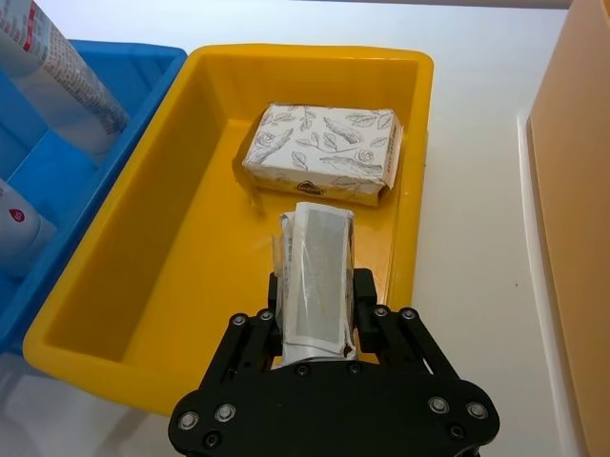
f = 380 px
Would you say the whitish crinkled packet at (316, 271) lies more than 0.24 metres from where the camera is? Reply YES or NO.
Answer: NO
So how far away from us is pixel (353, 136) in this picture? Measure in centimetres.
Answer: 24.4 centimetres
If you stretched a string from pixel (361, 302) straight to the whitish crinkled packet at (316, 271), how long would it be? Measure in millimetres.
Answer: 26 millimetres
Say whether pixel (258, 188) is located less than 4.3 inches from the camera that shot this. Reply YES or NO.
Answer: NO
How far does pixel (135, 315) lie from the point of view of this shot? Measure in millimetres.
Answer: 237 millimetres
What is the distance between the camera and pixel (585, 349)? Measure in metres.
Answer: 0.170 metres
